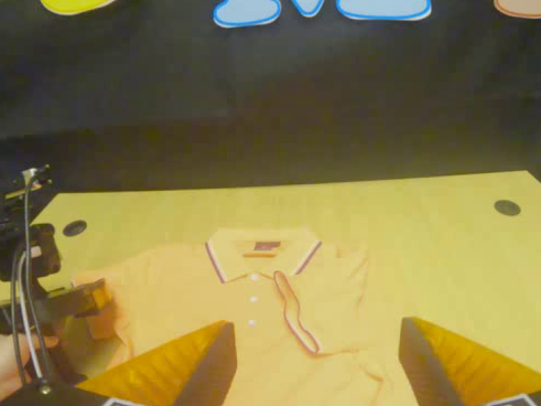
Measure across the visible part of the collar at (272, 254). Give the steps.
Actual span ≈ 15.8 cm
Opposite edges: (209, 256), (313, 254)
Apparent span = √((313 − 209)² + (256 − 254)²) = 104 px
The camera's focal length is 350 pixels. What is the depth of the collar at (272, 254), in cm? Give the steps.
Distance from the camera = focal length × actual span ÷ apparent span = 350 × 15.8 ÷ 104 = 53.2 cm
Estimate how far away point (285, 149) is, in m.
0.661
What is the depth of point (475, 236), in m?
0.544
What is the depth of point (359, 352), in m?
0.358
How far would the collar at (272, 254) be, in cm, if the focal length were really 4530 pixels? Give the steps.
Distance from the camera = focal length × actual span ÷ apparent span = 4530 × 15.8 ÷ 104 = 688.2 cm
